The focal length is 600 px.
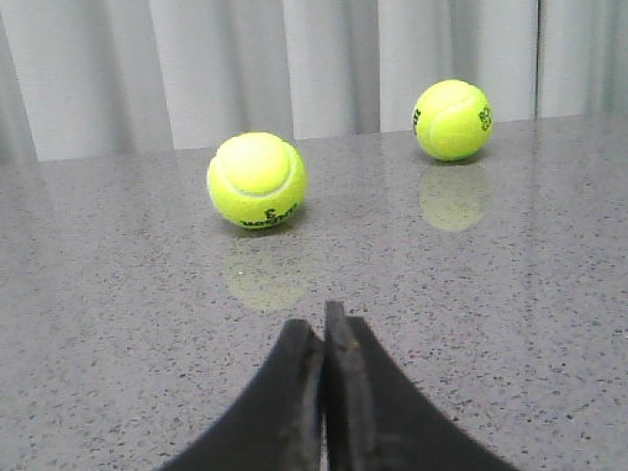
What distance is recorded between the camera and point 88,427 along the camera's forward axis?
25.7cm

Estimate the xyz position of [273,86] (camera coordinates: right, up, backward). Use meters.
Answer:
(-0.044, 0.162, -0.655)

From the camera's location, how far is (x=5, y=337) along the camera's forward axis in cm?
33.8

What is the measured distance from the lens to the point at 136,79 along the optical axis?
0.662m

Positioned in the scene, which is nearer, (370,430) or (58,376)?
(370,430)

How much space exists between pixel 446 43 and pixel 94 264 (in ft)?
1.370

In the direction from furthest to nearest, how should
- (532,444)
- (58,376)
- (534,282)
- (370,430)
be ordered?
1. (534,282)
2. (58,376)
3. (532,444)
4. (370,430)

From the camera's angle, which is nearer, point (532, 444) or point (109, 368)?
point (532, 444)

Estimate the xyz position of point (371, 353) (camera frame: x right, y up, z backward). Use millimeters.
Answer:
(10, -20, -102)

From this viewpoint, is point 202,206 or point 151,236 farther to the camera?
point 202,206

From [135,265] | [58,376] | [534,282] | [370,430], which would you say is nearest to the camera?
[370,430]

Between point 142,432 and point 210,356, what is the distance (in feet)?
0.173

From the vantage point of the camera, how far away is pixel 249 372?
277 millimetres

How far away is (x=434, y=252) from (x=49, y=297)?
9.37 inches

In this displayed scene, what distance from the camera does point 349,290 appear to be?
1.105ft

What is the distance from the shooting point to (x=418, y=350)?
0.905 feet

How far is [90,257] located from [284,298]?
0.168 m

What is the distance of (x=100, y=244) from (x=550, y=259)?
0.309m

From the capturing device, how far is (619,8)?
2.035 feet

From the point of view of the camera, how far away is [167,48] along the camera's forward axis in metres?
0.634

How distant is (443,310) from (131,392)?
0.503 ft

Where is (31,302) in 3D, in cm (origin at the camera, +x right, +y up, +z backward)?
(-17.1, -4.1, -37.3)

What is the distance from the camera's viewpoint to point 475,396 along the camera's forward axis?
0.243m
